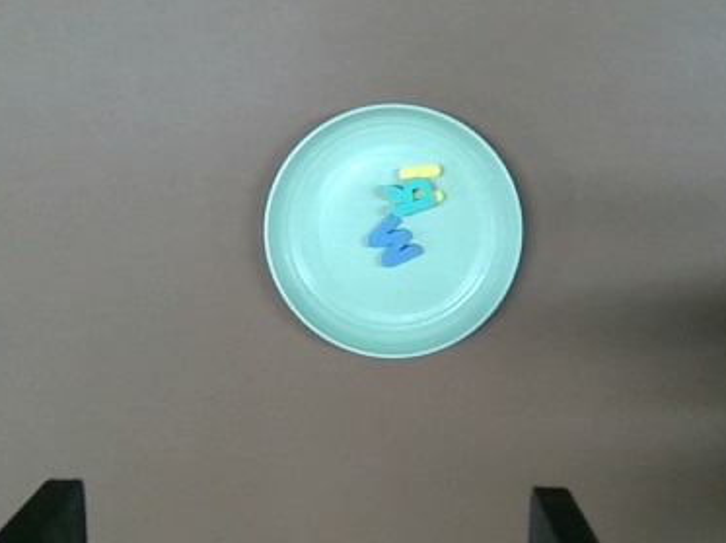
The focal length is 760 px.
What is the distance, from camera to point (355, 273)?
2.005ft

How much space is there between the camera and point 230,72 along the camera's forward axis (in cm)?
59.0

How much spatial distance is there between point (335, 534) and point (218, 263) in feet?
0.847

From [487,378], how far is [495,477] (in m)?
0.089

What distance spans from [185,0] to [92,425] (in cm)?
36.7

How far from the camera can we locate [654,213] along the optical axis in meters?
0.597

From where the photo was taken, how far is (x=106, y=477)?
0.667m

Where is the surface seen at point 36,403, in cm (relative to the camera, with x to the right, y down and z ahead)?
(-28.4, 11.5, 65.5)

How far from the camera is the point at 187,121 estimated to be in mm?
599

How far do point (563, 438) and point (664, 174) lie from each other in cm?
23.2

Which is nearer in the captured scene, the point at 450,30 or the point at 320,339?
the point at 450,30

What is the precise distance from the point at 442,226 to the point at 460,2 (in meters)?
0.173

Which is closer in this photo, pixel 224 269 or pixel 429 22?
pixel 429 22

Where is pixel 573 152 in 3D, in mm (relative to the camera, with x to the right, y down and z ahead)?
(165, -94, 590)

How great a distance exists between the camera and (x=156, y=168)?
60.8cm

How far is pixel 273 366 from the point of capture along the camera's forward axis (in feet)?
2.093

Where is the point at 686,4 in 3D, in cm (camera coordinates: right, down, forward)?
(24.5, -20.3, 56.4)

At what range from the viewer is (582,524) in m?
0.135

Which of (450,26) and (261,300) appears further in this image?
(261,300)

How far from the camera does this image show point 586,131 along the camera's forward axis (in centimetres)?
58.6

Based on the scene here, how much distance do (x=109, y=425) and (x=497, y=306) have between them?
1.139 feet
